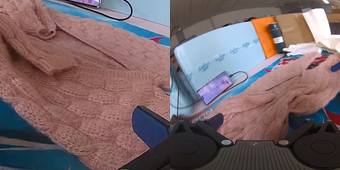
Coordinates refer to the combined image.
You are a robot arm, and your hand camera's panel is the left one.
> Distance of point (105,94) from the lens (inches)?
About 8.2 inches.
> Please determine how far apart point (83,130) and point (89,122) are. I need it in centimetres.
About 1.0 centimetres.
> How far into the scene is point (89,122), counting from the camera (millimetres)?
About 177 millimetres.
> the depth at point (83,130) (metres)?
About 0.169 metres.
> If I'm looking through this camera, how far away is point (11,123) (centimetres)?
About 16.4 centimetres.
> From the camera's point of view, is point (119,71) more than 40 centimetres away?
No.
